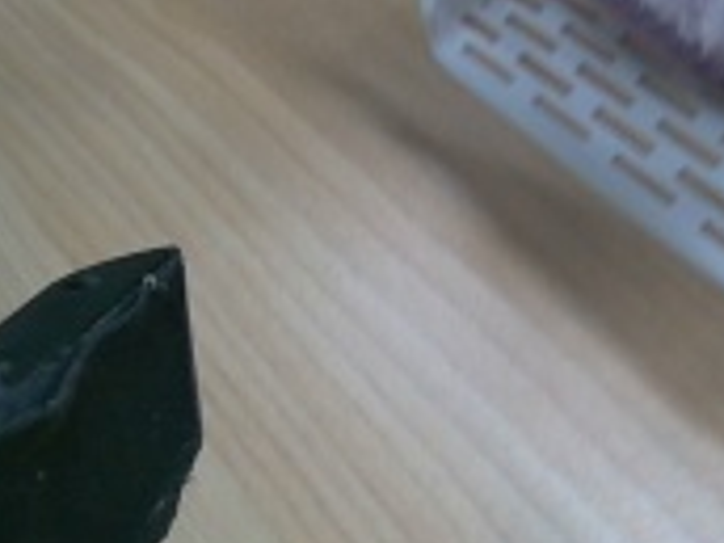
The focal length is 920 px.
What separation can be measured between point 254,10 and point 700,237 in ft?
0.552

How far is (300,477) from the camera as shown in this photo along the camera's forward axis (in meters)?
0.215

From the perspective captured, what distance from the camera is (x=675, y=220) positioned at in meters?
0.225

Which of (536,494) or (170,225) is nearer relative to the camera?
(536,494)

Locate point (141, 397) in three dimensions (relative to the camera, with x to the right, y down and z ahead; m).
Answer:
(-0.018, 0.011, 0.084)

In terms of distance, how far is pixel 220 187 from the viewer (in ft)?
0.883

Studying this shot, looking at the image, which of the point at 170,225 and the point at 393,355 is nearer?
the point at 393,355

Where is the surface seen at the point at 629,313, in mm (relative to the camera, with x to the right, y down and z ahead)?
(65, 10, 217)

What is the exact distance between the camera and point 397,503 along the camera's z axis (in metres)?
0.206

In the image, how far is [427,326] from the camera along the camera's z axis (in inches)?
9.01

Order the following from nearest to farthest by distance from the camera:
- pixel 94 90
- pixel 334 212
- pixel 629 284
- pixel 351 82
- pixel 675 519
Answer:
1. pixel 675 519
2. pixel 629 284
3. pixel 334 212
4. pixel 351 82
5. pixel 94 90

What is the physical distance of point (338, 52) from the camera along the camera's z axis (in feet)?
0.950

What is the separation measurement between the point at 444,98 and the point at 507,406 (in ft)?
0.330

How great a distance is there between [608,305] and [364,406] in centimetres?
6.4

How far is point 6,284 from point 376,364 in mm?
108

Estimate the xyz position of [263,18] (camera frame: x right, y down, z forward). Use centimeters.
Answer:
(-3.1, -8.3, 30.7)

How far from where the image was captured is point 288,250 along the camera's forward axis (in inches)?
9.89

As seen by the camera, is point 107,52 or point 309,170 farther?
point 107,52

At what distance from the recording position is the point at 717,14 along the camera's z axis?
5.75 inches

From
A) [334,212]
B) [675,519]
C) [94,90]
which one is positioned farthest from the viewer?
[94,90]

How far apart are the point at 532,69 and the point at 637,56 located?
0.103 feet

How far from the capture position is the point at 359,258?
24.5cm

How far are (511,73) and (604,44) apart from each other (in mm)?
30
